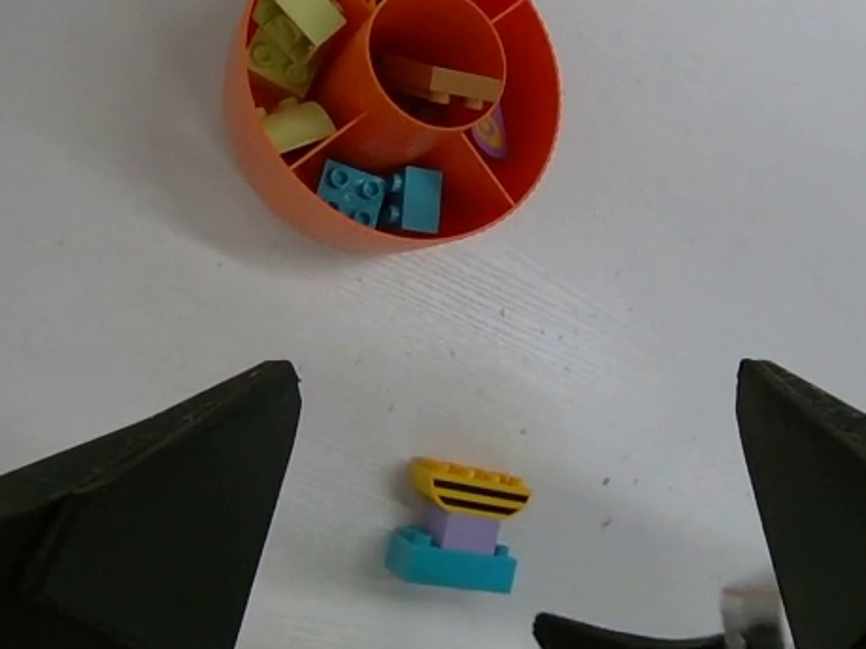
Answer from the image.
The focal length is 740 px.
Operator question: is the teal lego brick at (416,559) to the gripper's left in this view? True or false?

true

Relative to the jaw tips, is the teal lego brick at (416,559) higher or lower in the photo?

In the photo, the teal lego brick at (416,559) appears lower than the jaw tips.

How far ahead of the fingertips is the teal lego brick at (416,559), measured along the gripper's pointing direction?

Around 2.0 inches forward.

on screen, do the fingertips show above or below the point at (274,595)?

The fingertips appear above the point at (274,595) in the photo.

